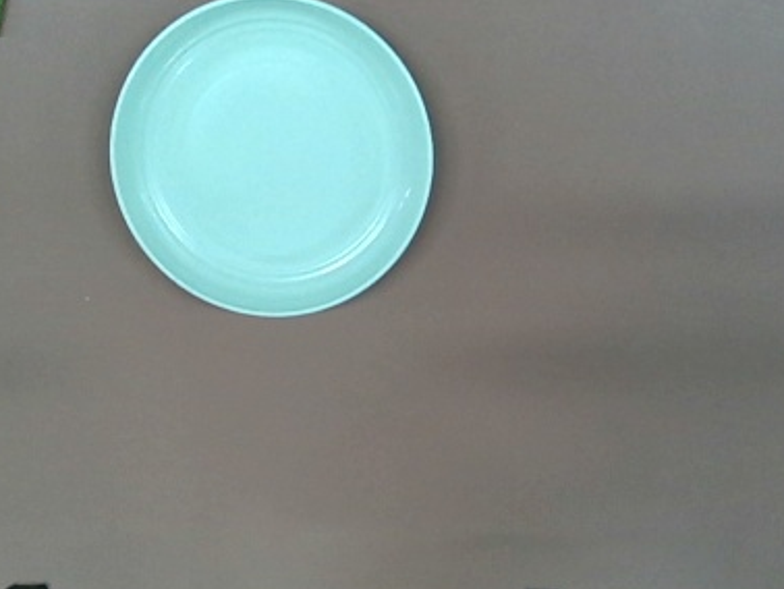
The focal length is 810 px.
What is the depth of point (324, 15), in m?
0.47
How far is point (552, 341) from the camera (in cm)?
56.3
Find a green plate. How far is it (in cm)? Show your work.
Position in the image: (274, 152)
Opposite edges: (219, 0), (322, 308)
Apparent size = √((322 - 219)² + (308 - 0)²) = 325 px
Real size ≈ 19.9 cm
Depth = focal length · real size / apparent size = 810 · 19.9 / 325 = 49.6 cm
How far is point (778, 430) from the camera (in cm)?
58.9
